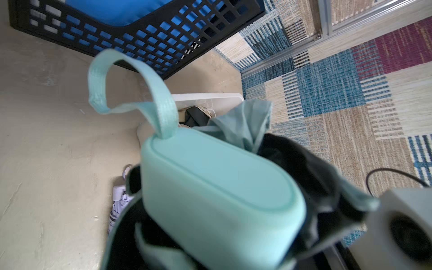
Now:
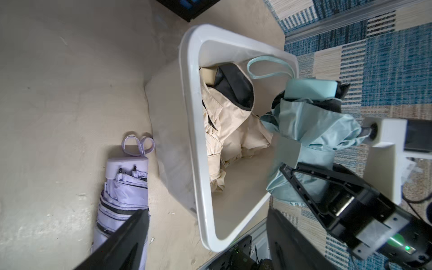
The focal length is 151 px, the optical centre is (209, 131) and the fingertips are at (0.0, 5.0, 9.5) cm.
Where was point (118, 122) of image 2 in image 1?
[119, 159]
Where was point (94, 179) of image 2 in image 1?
[104, 204]
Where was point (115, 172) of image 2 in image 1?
[120, 194]
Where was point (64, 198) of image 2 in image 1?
[84, 220]
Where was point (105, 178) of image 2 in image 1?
[113, 201]
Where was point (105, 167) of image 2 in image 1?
[112, 193]
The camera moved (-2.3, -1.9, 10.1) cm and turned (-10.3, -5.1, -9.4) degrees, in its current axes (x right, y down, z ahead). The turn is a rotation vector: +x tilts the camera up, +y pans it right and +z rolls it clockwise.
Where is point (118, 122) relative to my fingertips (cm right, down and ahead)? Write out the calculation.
In image 1: (119, 159)
Lens distortion: small, but non-square pixels can throw off triangulation
Depth by eye ≈ 21.4 cm
Right of the camera ≈ -12.9 cm
Down from the camera ≈ -1.1 cm
From the fingertips = (right, down, depth) − fingertips = (-12.9, -1.1, 21.4) − (0.0, 5.0, 9.5) = (-12.9, -6.1, 11.9) cm
Would closing now pinch that exact spot? no
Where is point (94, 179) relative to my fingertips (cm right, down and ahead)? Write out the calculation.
In image 1: (104, 204)
Lens distortion: small
Corrected for the turn = (104, 204) rotated by (10.3, 5.1, 9.4) degrees = (121, 155)
Disparity in x = 121 − 94 = 27 px
Pixels from centre = 121 − 209 = -88 px
Depth = (focal length × move right − pixels from centre × move ahead) / disparity = (151 × (-2.3) − (-88) × 10.1) / 27 = (-347.3 − (-888.8)) / 27 = 541.5 / 27 = 20.1 cm
Right of the camera ≈ -15.2 cm
Down from the camera ≈ 6.1 cm
From the fingertips = (right, down, depth) − fingertips = (-15.2, 6.1, 20.1) − (0.0, 5.0, 9.5) = (-15.2, 1.1, 10.6) cm
Would closing now pinch that exact spot? no
